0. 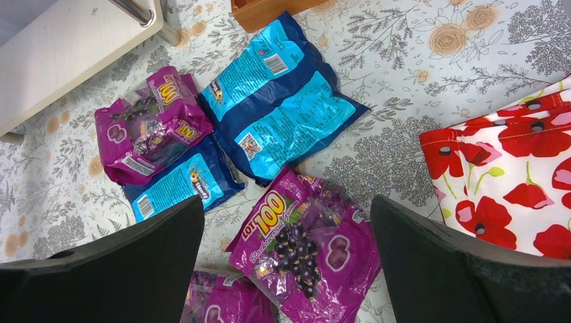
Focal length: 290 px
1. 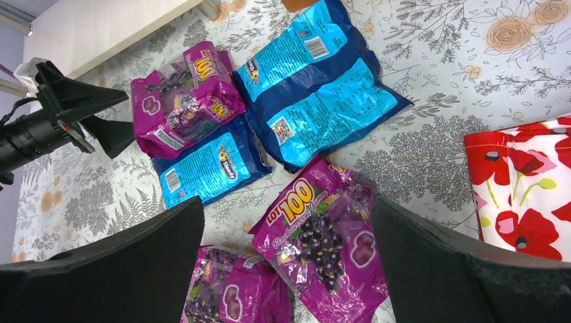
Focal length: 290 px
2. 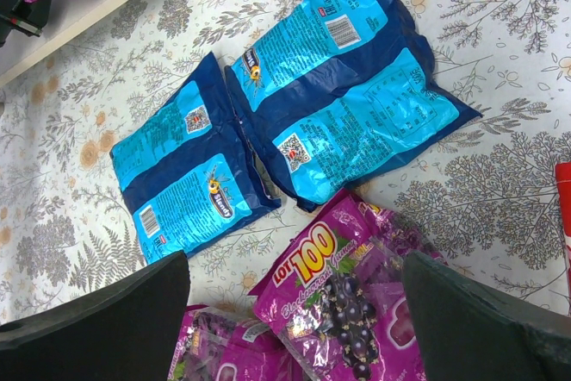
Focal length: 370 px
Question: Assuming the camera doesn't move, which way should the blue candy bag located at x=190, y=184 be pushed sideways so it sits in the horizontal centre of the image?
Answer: right

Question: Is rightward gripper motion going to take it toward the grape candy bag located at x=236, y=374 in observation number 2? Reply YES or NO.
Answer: NO

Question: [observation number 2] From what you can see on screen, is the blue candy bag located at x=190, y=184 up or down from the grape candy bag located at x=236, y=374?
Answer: up

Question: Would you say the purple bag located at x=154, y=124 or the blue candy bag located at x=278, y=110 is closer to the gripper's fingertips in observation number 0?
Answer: blue candy bag

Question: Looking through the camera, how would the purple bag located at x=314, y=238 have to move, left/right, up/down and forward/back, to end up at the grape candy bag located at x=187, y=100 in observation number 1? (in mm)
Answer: left: 158, up: 162, forward: 67

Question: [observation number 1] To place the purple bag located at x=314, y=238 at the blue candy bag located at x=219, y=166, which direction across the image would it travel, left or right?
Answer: left

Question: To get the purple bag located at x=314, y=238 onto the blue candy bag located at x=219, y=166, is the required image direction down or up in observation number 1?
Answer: up

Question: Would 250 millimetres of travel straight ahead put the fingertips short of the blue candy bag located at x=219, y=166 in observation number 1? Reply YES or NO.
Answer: NO

